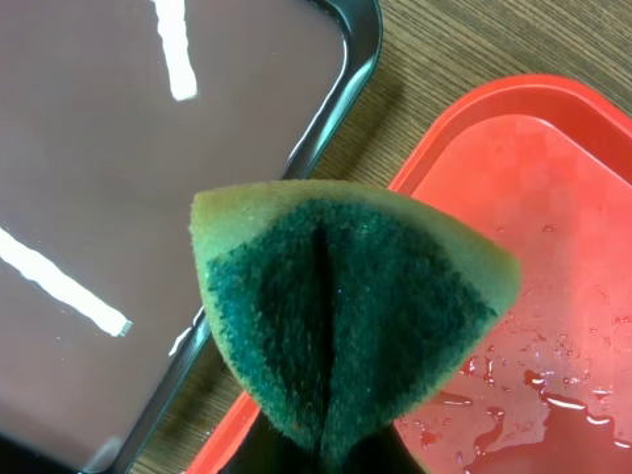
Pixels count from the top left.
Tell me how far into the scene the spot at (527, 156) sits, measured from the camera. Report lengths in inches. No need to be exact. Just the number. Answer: 7
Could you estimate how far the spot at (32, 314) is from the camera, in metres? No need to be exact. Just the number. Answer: 0.20
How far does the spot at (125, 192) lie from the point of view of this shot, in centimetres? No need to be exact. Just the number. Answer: 19
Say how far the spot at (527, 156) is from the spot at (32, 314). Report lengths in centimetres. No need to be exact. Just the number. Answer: 24
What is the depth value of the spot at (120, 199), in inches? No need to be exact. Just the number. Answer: 8
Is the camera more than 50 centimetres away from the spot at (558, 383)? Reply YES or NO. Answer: NO
